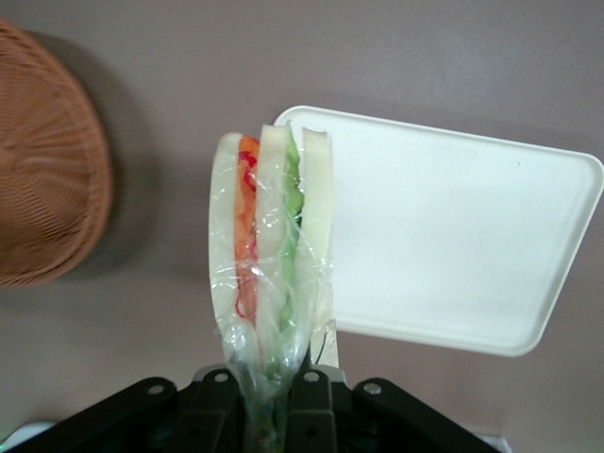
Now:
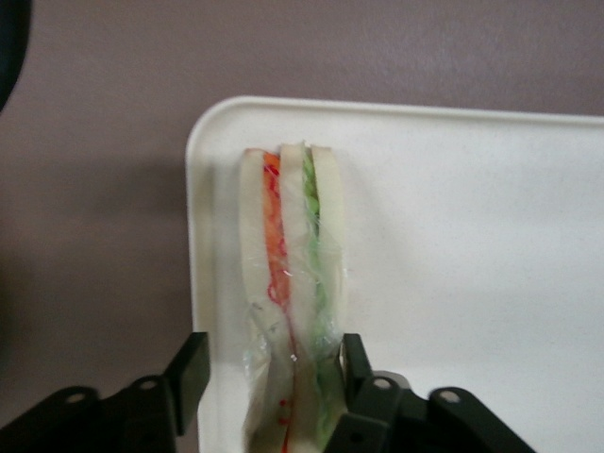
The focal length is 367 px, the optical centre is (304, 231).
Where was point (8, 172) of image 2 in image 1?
[172, 130]
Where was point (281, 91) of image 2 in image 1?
[318, 104]
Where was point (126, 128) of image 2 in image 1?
[238, 114]
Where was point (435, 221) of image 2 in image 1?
[388, 178]
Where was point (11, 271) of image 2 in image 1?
[162, 183]
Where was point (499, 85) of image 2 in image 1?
[424, 113]
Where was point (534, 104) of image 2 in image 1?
[440, 124]
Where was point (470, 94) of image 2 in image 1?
[410, 116]
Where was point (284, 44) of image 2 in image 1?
[323, 82]
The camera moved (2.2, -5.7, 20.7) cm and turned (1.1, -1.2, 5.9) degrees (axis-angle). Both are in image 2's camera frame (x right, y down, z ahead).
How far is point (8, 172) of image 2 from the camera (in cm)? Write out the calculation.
In image 1: (172, 130)
Lens distortion: small
With the camera's turn undone = (172, 130) rotated by (-1.1, 1.2, -5.9) degrees = (172, 152)
Disparity in x = 172 - 8 = 164 px
Pixels from centre = 172 - 304 = -132 px
Depth = (focal length * move right - pixels from centre * move ahead) / disparity = (367 * 2.2 - (-132) * 20.7) / 164 = (807.4 - (-2732.4)) / 164 = 3539.8 / 164 = 21.6 cm
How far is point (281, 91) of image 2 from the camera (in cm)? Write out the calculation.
In image 1: (318, 104)
Lens distortion: small
With the camera's turn undone = (318, 104) rotated by (-1.1, 1.2, -5.9) degrees = (313, 111)
Disparity in x = 313 - 281 = 32 px
Pixels from centre = 313 - 304 = 9 px
Depth = (focal length * move right - pixels from centre * move ahead) / disparity = (367 * 2.2 - 9 * 20.7) / 32 = (807.4 - 186.3) / 32 = 621.1 / 32 = 19.4 cm
